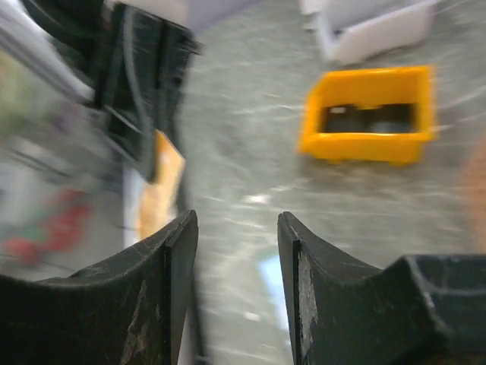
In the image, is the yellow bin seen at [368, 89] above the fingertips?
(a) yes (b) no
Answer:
(a) yes
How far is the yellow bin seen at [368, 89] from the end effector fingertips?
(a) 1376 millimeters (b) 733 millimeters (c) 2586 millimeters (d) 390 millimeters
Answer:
(d) 390 millimeters
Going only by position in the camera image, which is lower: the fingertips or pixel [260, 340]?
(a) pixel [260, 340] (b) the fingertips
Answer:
(a) pixel [260, 340]
